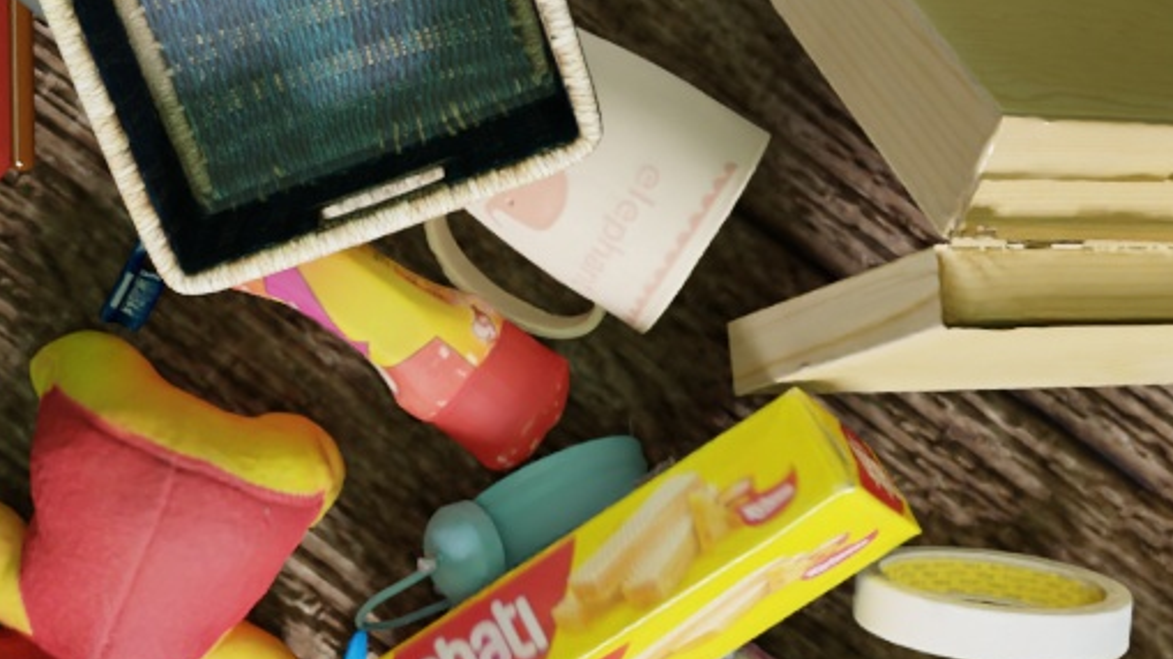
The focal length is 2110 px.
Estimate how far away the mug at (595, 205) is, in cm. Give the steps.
Opposite edges: (671, 72), (510, 320)
Physical span ≈ 10.3 cm
Span in pixels = √((671 − 510)² + (320 − 72)²) = 296 px
Distance from the camera = focal length × physical span ÷ span in pixels = 2110 × 10.3 ÷ 296 = 73.4 cm
